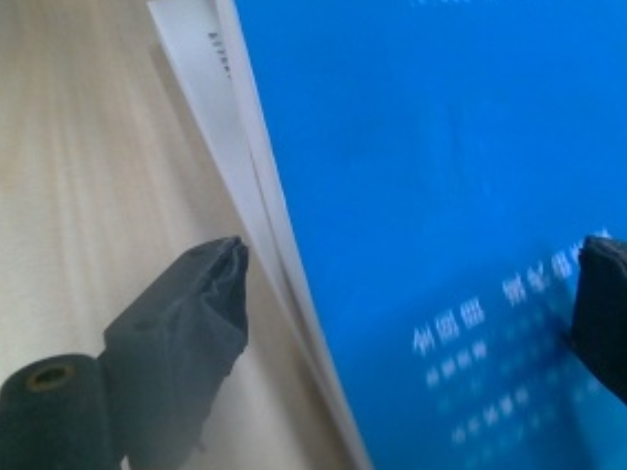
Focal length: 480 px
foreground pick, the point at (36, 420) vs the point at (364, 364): the point at (36, 420)
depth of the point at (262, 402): 12.7 cm
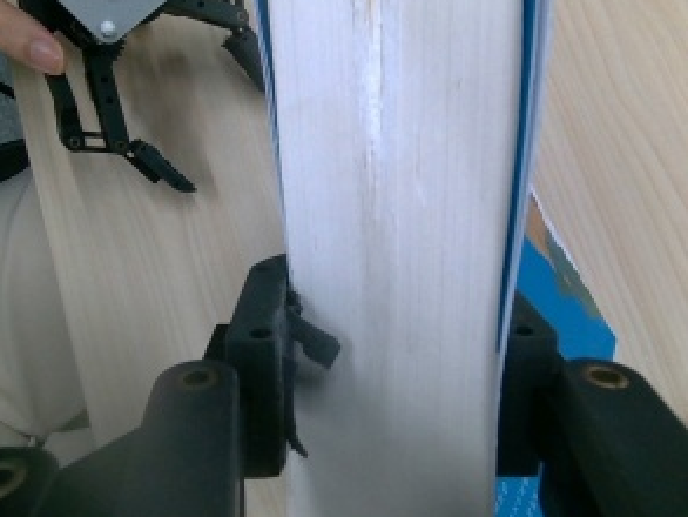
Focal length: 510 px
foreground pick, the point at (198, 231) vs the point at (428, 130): the point at (428, 130)
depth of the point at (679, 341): 29.5 cm
